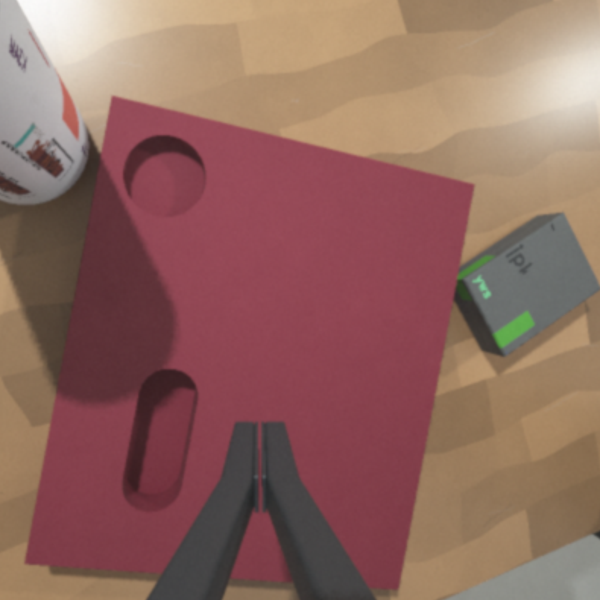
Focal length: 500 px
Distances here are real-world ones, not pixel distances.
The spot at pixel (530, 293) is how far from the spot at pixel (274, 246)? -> 13.1 cm.
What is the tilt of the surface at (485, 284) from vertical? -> 90 degrees.
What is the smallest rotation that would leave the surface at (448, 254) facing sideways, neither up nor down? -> 90 degrees.
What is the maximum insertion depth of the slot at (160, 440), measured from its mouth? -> 1.7 cm.
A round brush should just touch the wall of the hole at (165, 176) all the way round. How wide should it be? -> 3.4 cm.
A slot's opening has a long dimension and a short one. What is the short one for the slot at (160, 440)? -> 2.5 cm.
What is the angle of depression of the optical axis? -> 74 degrees.
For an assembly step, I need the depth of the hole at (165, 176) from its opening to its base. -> 0.9 cm.
